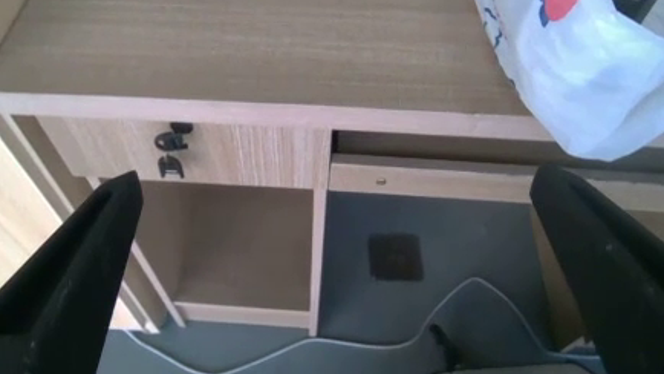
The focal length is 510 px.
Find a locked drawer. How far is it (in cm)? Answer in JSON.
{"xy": [184, 152], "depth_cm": 50.4}
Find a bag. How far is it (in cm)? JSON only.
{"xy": [591, 65], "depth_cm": 33.1}
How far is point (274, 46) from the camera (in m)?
0.460
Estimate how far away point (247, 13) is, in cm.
48.6
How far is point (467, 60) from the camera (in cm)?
44.7
